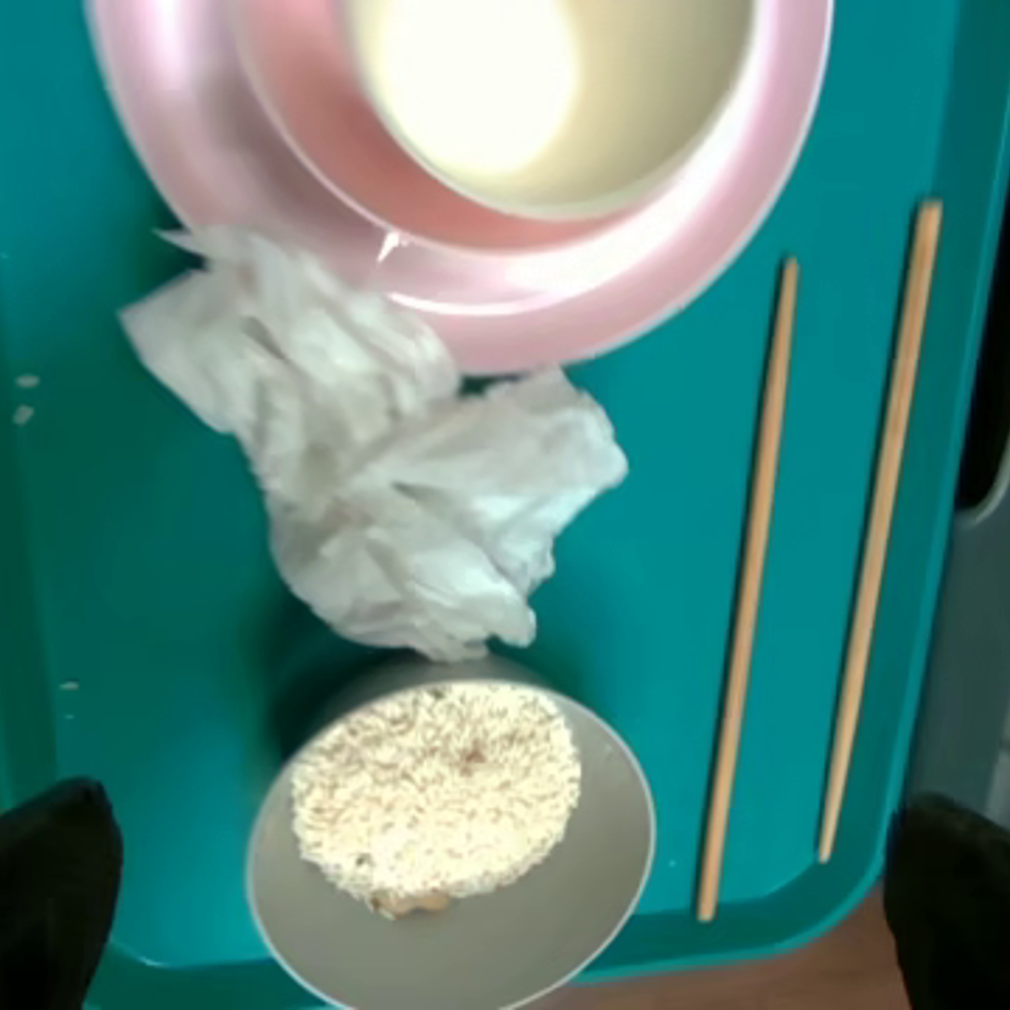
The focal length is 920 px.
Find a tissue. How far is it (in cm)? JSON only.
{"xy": [427, 481], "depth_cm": 22.8}
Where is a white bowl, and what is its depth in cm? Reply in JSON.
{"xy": [551, 99], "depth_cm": 24.8}
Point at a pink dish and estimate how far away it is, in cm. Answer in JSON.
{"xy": [526, 310], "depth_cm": 25.7}
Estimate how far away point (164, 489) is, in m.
0.265
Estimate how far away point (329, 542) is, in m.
0.236
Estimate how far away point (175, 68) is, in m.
0.224
